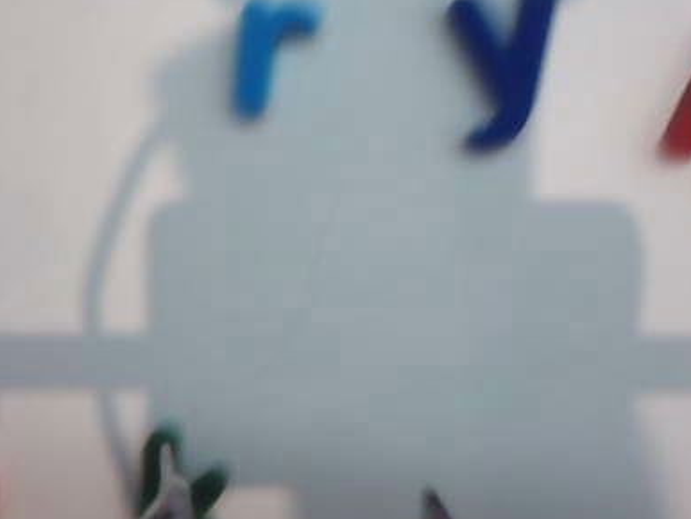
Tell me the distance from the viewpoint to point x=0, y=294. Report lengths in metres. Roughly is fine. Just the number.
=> 0.19
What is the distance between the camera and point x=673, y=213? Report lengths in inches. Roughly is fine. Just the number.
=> 7
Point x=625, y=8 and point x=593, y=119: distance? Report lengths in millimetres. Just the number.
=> 24
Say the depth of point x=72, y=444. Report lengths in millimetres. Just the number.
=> 192
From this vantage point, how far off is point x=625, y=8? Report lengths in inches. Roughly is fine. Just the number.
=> 7
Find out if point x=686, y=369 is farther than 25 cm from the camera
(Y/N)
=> N
